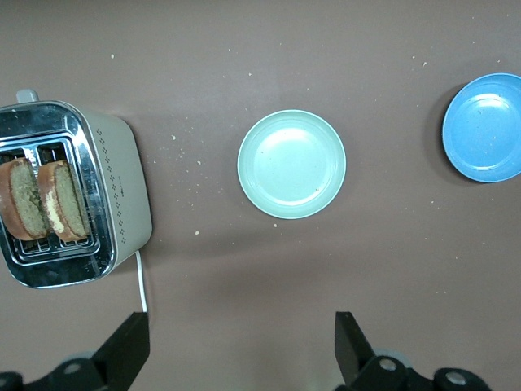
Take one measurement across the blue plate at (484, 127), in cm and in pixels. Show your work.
Physical span ≈ 19.2 cm
Edge pixels: (481, 76), (481, 182)
Span in pixels = 182 - 76 = 106 px
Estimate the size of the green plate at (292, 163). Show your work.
Physical span ≈ 19.8 cm
Edge pixels: (291, 110), (291, 218)
Span in pixels = 218 - 110 = 108 px
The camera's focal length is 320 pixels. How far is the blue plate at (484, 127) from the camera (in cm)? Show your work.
Distance = focal length · physical span / span in pixels = 320 · 19.2 / 106 = 58.0 cm
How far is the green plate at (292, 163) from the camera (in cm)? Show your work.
Distance = focal length · physical span / span in pixels = 320 · 19.8 / 108 = 58.7 cm
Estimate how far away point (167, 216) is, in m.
0.60
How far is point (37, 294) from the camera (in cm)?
61.5
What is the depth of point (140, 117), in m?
0.58
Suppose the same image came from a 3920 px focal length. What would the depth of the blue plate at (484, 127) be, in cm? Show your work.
Distance = focal length · physical span / span in pixels = 3920 · 19.2 / 106 = 710.0 cm
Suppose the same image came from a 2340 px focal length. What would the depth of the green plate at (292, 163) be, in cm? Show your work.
Distance = focal length · physical span / span in pixels = 2340 · 19.8 / 108 = 429.0 cm
